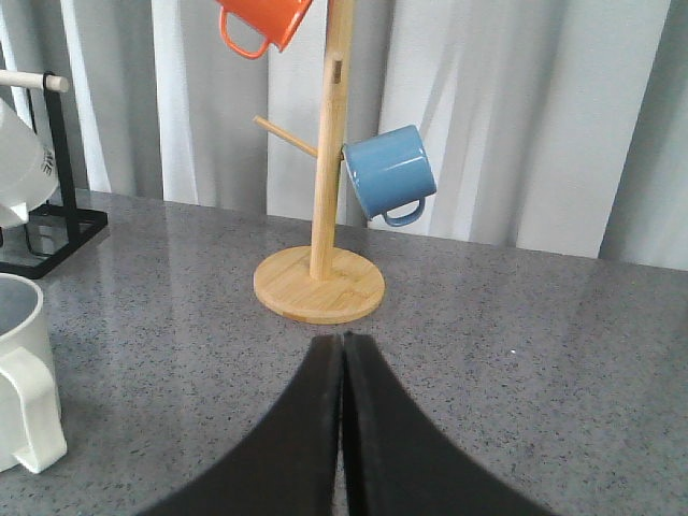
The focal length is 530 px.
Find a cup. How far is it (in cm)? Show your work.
Pixel: (32, 438)
Opposite edges: (33, 283), (33, 472)
Span in the image = 472 - 283 = 189 px
True span ~ 11.2 cm
Depth = focal length * true span / span in the image = 530 * 11.2 / 189 = 31.4 cm
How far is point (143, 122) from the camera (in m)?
0.68
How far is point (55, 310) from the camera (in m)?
0.47
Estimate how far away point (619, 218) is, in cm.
62.7
